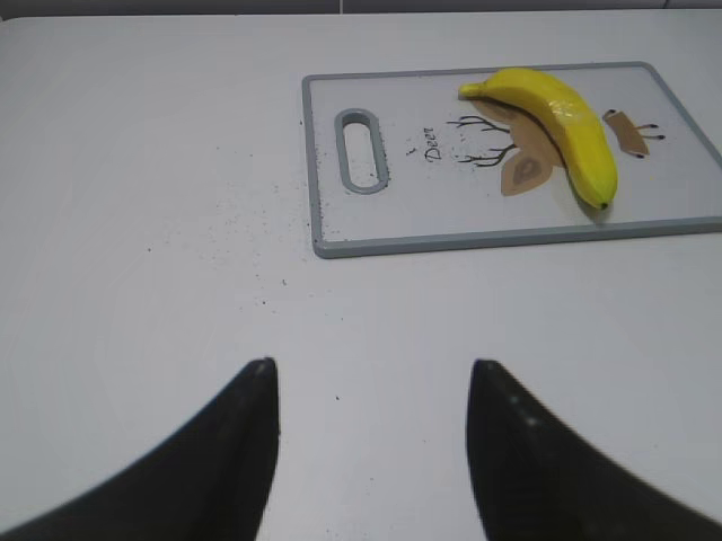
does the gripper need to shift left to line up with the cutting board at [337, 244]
yes

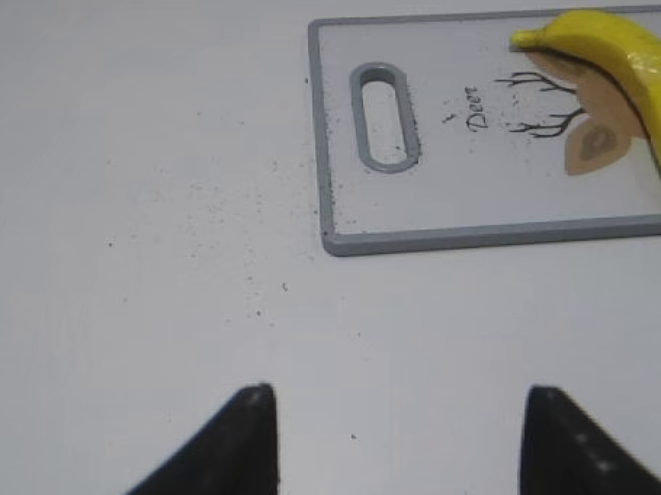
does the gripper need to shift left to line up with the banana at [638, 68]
no

